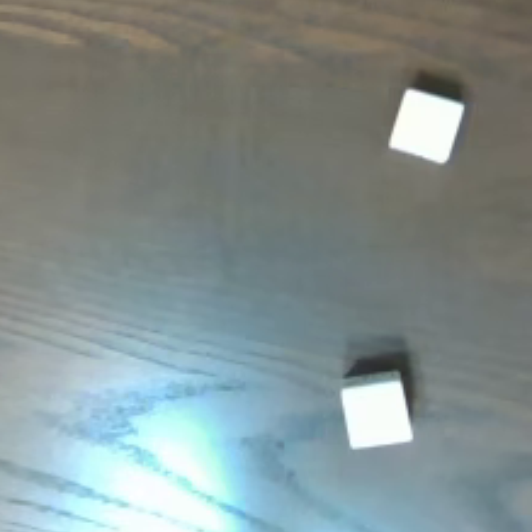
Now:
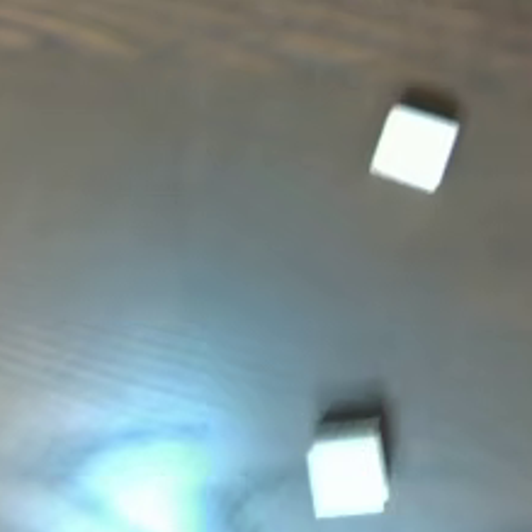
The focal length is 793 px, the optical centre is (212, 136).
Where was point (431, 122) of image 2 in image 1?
[441, 103]
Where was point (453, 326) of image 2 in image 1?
[465, 284]
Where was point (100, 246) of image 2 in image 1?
[144, 223]
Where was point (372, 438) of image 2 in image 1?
[396, 382]
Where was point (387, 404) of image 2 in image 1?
[409, 353]
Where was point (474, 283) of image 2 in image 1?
[483, 244]
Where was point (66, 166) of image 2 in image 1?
[112, 152]
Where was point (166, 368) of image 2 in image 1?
[207, 330]
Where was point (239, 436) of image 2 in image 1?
[275, 389]
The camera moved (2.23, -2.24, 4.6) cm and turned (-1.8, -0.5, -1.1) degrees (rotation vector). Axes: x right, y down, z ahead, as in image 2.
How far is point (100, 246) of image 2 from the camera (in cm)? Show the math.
In image 1: (144, 223)
Lens distortion: small
Without the rotation = (144, 223) rotated by (1.8, 0.5, 1.1) degrees = (150, 197)
Disparity in x = 150 - 100 = 50 px
Pixels from centre = 150 - 212 = -62 px
Depth = (focal length * move right - pixels from centre * move ahead) / disparity = (793 * 2.23 - (-62) * 4.6) / 50 = (1768.39 - (-285.2)) / 50 = 2053.59 / 50 = 41.1 cm
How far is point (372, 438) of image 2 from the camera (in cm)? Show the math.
In image 1: (396, 382)
Lens distortion: small
Without the rotation = (396, 382) rotated by (1.8, 0.5, 1.1) degrees = (397, 359)
Disparity in y = 359 - 438 = -79 px
Pixels from centre = 359 - 136 = 223 px
Depth = (focal length * move down - pixels from centre * move ahead) / disparity = (793 * (-2.24) - 223 * 4.6) / (-79) = (-1776.32 - 1025.8) / (-79) = -2802.12 / (-79) = 35.5 cm
